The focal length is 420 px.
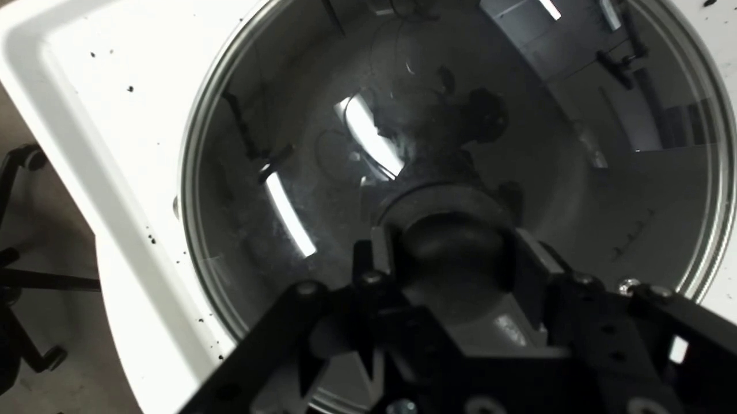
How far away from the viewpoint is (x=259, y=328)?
3.96 inches

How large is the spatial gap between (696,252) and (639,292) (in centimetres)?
10.5

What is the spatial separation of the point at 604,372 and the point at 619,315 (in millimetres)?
26

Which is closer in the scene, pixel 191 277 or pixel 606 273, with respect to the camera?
pixel 606 273

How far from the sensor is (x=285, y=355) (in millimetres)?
92

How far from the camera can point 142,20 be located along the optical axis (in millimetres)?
303

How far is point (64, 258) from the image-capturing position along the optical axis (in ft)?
4.357

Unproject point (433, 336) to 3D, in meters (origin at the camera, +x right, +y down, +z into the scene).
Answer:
(0.014, 0.028, 0.093)

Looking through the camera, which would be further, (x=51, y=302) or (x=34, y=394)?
(x=34, y=394)

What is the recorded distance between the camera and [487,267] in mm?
151

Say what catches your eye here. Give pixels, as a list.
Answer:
- lid (311, 195)

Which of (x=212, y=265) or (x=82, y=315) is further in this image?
(x=82, y=315)

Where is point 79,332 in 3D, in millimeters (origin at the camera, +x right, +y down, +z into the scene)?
(-975, 417, 1425)

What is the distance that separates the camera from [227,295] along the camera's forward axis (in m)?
0.213

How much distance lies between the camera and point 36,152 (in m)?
1.198

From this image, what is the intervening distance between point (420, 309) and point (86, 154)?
0.329 meters

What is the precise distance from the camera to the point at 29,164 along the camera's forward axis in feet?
3.936

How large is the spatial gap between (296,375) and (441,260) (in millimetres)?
70
